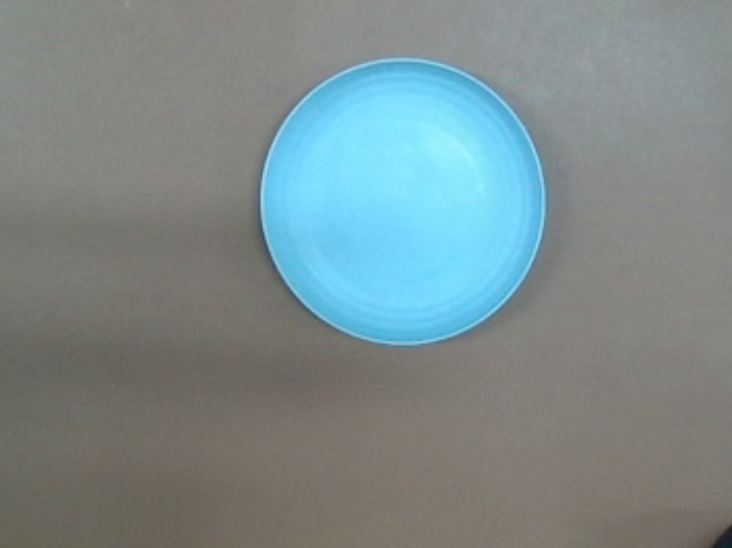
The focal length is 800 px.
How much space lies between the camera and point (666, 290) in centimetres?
57.8

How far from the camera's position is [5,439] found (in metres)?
0.640

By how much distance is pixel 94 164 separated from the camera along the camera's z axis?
1.956 feet

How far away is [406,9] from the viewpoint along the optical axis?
1.841ft

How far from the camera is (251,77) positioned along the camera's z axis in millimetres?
577

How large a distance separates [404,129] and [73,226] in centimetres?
25.2

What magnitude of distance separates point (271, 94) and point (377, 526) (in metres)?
0.339

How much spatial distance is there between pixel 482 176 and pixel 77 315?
319 mm

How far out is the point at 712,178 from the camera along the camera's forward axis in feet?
1.844

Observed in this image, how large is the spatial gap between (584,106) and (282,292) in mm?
256

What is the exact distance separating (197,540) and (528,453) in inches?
10.81

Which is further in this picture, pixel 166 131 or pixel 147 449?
pixel 147 449

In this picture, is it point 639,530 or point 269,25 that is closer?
point 269,25

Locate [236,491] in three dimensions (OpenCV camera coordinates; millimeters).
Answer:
(-102, 172, 633)

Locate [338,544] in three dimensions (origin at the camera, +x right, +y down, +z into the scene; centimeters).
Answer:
(-2.2, 21.8, 63.4)

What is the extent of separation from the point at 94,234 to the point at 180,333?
0.312ft

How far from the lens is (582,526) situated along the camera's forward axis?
2.017 ft

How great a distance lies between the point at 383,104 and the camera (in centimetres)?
57.0

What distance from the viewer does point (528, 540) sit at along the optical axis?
2.036 feet

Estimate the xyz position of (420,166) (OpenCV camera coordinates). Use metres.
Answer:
(0.040, -0.076, 0.576)

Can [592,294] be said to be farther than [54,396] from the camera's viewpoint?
No
